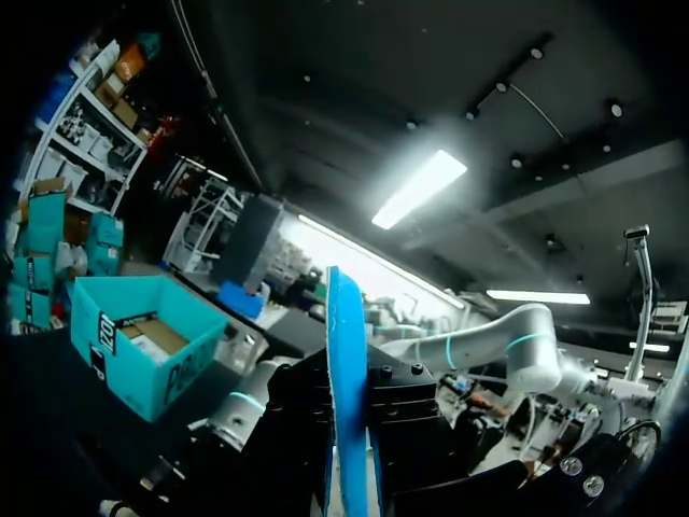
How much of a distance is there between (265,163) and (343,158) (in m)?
1.795

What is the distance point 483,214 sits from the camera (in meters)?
2.531

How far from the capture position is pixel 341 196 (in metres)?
4.375

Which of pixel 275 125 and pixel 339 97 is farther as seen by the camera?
pixel 275 125

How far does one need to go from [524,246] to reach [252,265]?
3421 mm

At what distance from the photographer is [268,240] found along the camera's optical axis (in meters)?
1.839

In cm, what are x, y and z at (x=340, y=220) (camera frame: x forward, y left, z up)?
(493.8, 24.2, 98.9)

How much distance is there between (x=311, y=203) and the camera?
16.026ft

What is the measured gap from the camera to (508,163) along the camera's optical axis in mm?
1760

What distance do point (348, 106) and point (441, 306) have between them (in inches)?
188.09

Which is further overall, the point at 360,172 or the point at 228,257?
the point at 360,172

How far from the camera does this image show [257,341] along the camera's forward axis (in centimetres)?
122.4

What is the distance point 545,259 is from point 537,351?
11.014 feet

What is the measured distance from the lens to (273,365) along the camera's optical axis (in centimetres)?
38.8

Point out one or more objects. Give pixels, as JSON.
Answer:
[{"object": "shoebox", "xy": [141, 357]}, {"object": "insole", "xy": [347, 409]}]

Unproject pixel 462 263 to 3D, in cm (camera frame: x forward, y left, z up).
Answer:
(410.9, -217.5, 3.8)

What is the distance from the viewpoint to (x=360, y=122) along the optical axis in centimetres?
241.8

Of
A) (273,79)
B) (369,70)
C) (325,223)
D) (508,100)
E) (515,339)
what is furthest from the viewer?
(325,223)
